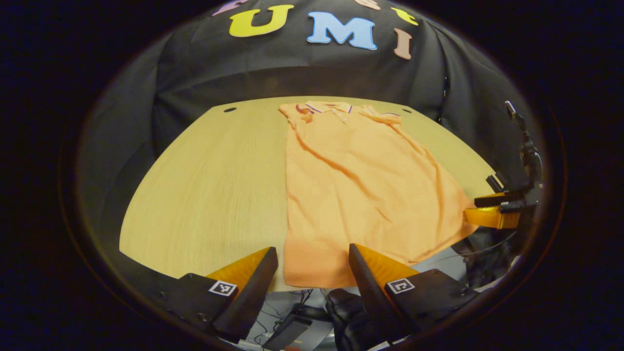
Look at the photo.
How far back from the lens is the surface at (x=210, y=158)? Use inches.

11.4 in

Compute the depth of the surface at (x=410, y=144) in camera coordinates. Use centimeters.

35.0 cm

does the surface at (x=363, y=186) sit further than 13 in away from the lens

no

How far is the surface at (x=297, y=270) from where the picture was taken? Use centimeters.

14.0 cm

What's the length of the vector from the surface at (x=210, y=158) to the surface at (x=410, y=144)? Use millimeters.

498 mm

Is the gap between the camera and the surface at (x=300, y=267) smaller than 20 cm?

yes

